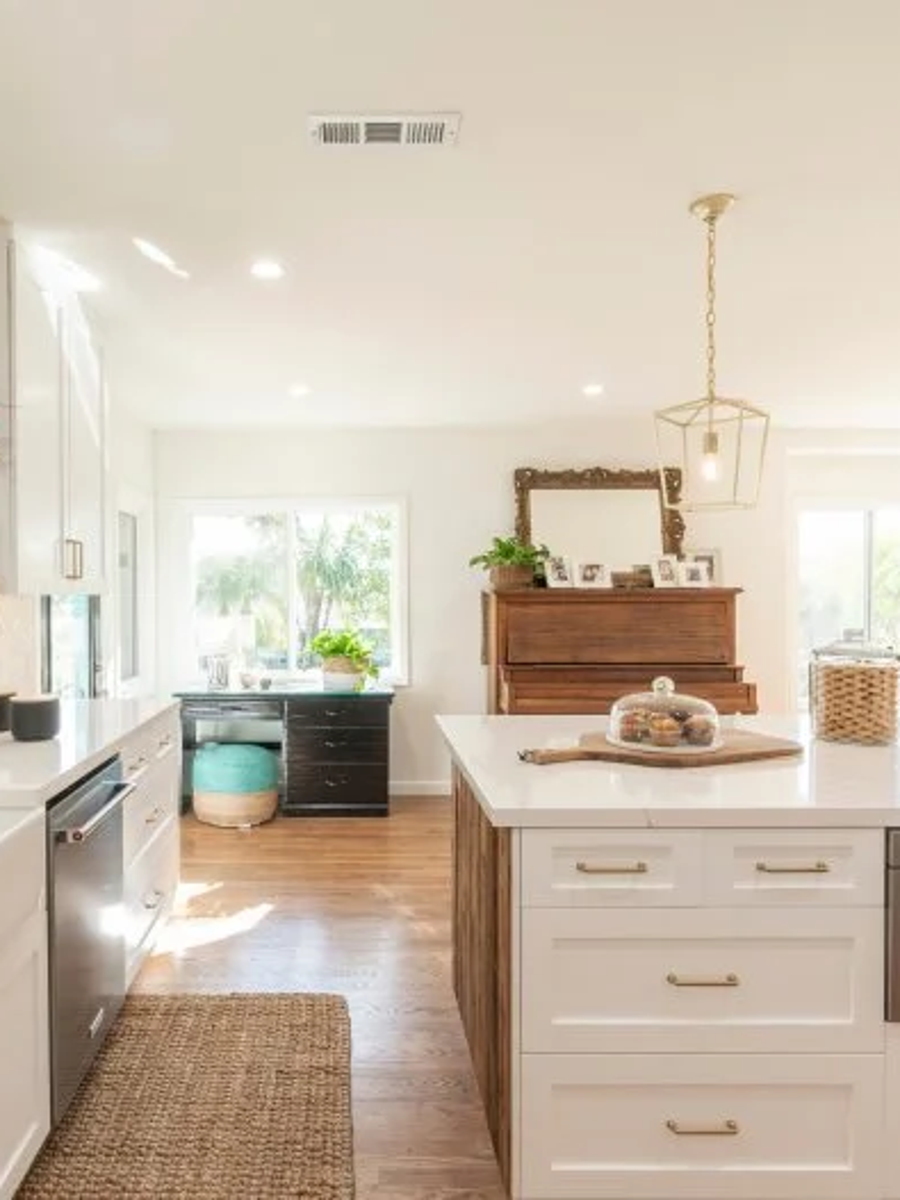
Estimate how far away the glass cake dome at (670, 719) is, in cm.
209.2
